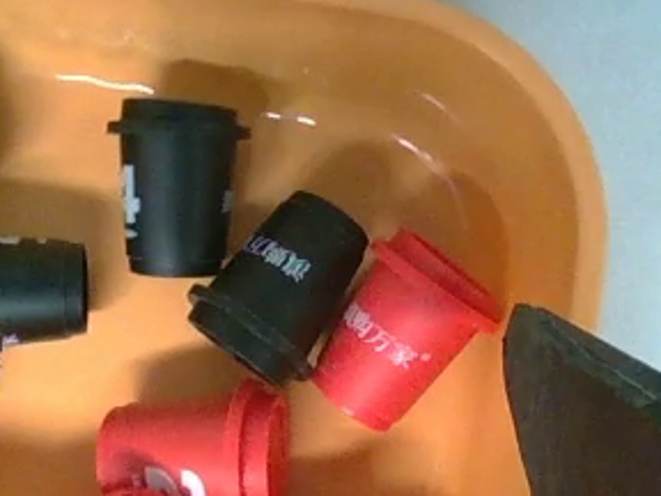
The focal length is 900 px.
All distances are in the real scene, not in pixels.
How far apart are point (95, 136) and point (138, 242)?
1.59 inches

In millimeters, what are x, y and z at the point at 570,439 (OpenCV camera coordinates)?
(32, 25, 123)

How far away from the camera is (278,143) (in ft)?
0.807

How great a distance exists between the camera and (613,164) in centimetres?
25.2

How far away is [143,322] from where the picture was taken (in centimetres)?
24.2

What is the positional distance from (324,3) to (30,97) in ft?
0.334

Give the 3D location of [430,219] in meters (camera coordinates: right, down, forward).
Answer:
(0.026, -0.008, 0.246)

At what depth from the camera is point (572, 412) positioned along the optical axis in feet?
0.404

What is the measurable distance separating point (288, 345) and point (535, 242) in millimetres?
64

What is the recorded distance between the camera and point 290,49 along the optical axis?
0.213 m

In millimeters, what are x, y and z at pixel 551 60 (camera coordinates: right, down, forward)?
(61, -52, 254)

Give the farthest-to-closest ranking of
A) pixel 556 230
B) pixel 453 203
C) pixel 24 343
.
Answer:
pixel 453 203
pixel 24 343
pixel 556 230

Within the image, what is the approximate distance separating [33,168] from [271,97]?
0.069 meters

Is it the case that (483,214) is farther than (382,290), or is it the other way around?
(483,214)

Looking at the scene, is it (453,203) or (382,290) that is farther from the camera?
(453,203)

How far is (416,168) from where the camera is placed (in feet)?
0.808

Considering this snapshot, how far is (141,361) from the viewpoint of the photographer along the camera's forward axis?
24.1cm

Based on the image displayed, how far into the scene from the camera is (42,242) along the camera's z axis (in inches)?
8.91

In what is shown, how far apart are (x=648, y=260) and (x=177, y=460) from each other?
13.6 centimetres

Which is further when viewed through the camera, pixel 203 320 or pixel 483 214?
pixel 483 214

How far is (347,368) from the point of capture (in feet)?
0.726

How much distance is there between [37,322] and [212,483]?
0.058 m

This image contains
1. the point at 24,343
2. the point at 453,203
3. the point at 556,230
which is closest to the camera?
the point at 556,230
